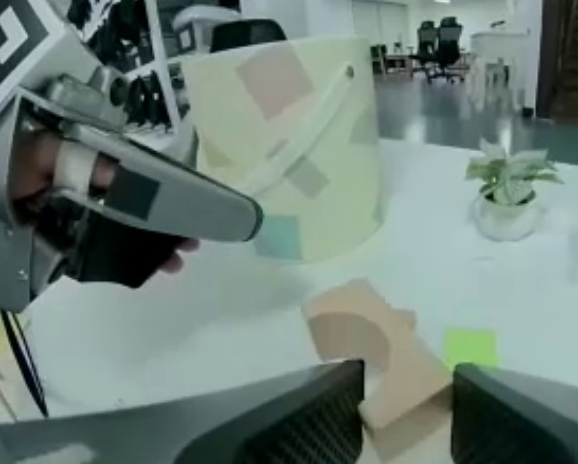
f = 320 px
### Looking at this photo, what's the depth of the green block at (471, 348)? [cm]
14.4 cm.

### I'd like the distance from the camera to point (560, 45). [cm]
172.0 cm.

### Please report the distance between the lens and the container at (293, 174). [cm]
25.5 cm.

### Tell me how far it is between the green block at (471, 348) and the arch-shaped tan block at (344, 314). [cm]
7.7 cm.

